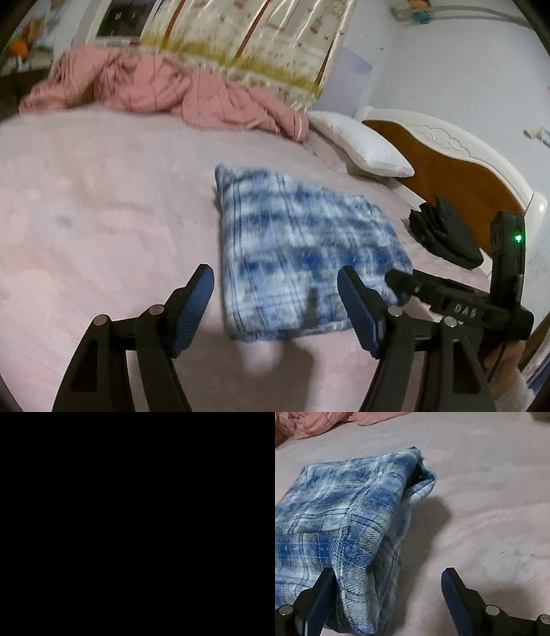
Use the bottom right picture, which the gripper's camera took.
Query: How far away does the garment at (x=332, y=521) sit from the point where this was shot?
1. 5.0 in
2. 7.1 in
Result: 1. 5.0 in
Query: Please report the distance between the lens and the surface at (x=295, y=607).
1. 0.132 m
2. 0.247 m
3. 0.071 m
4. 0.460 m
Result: 3. 0.071 m
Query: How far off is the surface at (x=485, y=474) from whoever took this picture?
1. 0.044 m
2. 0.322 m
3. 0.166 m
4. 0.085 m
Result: 2. 0.322 m
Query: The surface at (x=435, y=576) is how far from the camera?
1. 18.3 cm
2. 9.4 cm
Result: 1. 18.3 cm
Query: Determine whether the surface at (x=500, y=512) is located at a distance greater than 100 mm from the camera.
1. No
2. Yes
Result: 2. Yes
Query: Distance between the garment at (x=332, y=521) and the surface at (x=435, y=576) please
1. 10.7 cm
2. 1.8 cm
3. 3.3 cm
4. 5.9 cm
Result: 1. 10.7 cm
